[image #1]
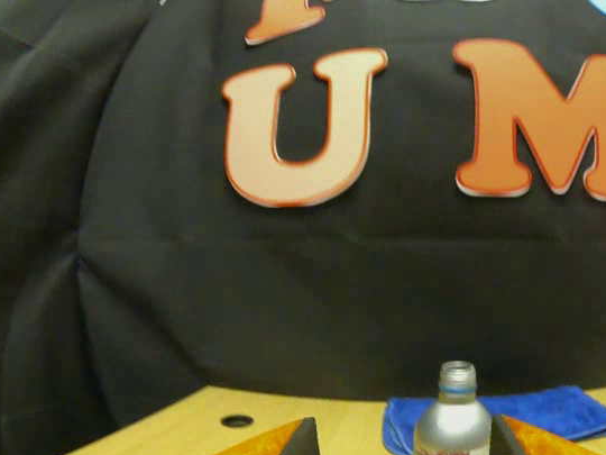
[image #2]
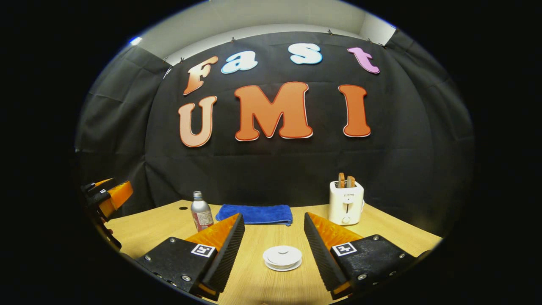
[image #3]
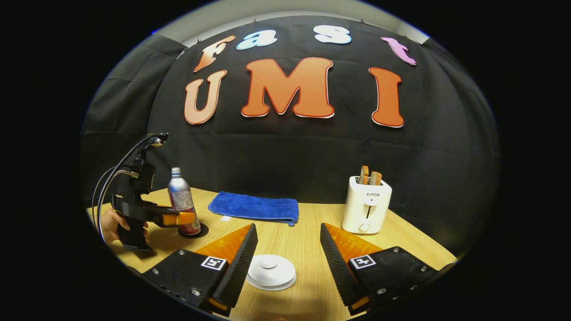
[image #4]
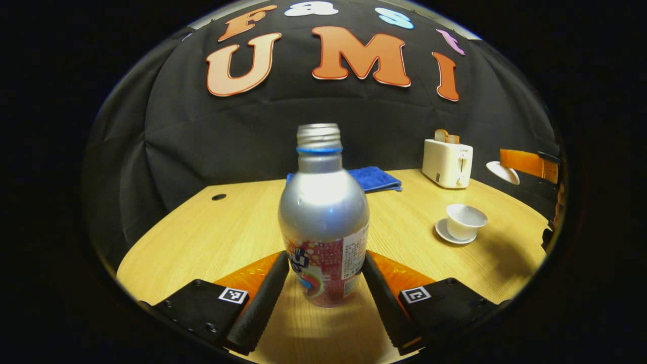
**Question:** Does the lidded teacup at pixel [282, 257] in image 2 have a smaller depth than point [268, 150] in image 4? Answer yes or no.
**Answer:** yes

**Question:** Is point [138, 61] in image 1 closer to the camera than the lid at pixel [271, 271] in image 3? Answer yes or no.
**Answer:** no

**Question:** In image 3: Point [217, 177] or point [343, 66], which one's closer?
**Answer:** point [343, 66]

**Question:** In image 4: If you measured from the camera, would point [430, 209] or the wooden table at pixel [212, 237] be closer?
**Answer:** the wooden table at pixel [212, 237]

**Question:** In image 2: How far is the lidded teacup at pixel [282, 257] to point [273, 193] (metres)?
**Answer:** approximately 0.445 metres

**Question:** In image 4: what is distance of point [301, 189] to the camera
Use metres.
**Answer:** approximately 0.097 metres

